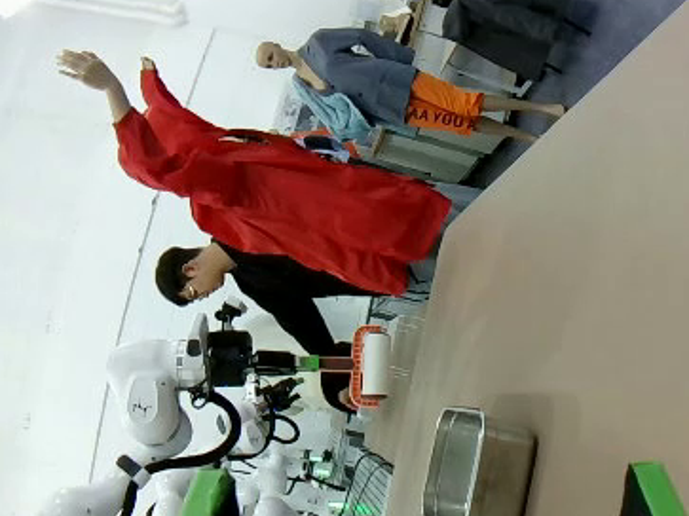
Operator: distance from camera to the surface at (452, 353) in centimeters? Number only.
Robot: 98.1
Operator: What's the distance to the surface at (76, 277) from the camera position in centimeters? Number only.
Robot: 448.3
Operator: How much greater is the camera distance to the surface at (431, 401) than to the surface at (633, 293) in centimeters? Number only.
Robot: 55.3
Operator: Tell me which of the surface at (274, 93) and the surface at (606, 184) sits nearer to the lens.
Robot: surface at (606, 184)
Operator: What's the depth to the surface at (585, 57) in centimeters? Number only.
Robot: 299.1
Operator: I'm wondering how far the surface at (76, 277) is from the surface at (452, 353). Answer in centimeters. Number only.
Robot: 403.2
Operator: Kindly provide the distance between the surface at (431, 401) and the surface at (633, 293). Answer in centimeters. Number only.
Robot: 59.2
